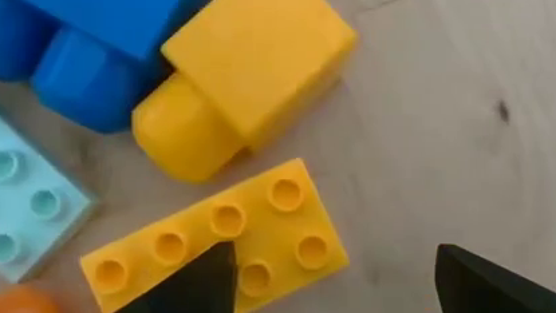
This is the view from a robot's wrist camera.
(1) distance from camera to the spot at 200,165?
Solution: roughly 11.1 cm
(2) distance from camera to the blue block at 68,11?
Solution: roughly 10.5 cm
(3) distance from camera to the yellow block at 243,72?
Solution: roughly 10.1 cm
